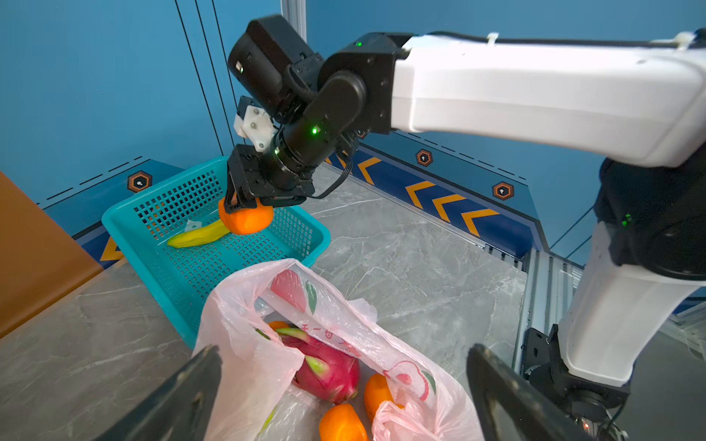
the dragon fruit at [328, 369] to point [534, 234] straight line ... 56.5 centimetres
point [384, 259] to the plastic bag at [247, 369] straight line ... 37.3 centimetres
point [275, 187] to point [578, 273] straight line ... 70.2 centimetres
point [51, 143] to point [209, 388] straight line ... 52.4 centimetres
